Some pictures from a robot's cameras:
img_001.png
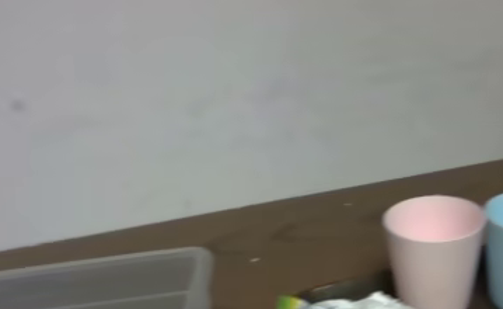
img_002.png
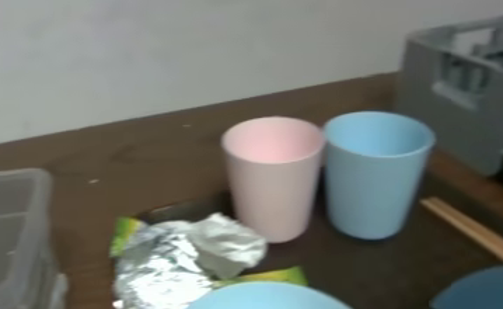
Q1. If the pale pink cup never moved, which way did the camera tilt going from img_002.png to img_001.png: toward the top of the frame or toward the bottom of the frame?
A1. toward the top of the frame

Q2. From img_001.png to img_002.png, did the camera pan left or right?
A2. right

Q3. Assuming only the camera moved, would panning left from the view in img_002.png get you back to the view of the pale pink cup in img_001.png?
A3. yes

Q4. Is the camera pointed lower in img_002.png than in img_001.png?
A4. yes

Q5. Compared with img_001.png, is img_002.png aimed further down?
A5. yes

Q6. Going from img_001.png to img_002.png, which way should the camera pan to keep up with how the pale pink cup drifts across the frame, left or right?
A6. left

